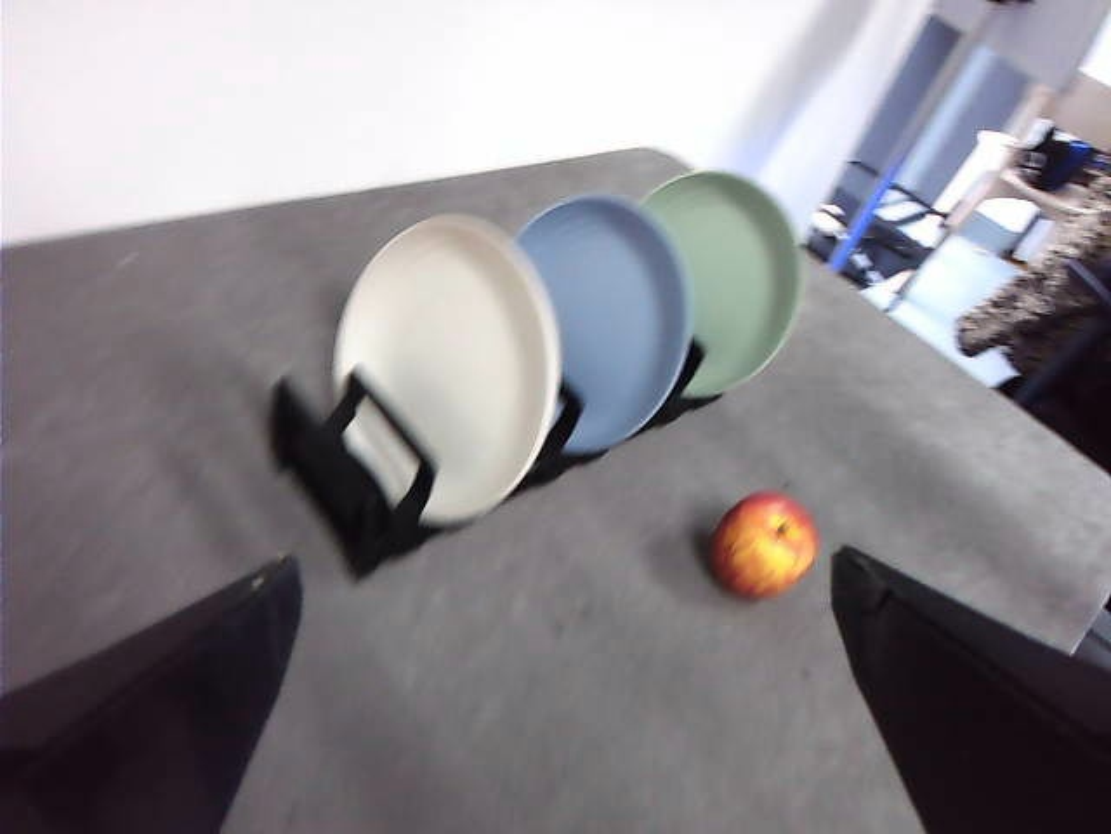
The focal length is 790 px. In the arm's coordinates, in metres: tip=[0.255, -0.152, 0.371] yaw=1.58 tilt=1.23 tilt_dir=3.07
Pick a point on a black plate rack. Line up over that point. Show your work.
Black plate rack: pixel (339, 466)
Going straight down, the gripper lands: below the picture
Gap right in the picture ~ -0.085 m
Gap up in the picture ~ 0.292 m
Picture right, in the arm's axes = (cos(yaw), sin(yaw)) = (cos(1.58), sin(1.58)) = (-0.009, 1.000)
Picture up, in the arm's axes = (-sin(yaw), cos(yaw)) = (-1.000, -0.009)
Move = gap right * picture right + gap up * picture up = -0.085 * (-0.009, 1.000) + 0.292 * (-1.000, -0.009) = (-0.291, -0.088) m
Target = tip + move = (0.255, -0.152) + (-0.291, -0.088) = (-0.036, -0.240) m
Length of the move = sqrt((-0.291)**2 + (-0.088)**2) = 0.304 m
Lined up already (within 0.02 m)? 0.304 >= 0.02, so no
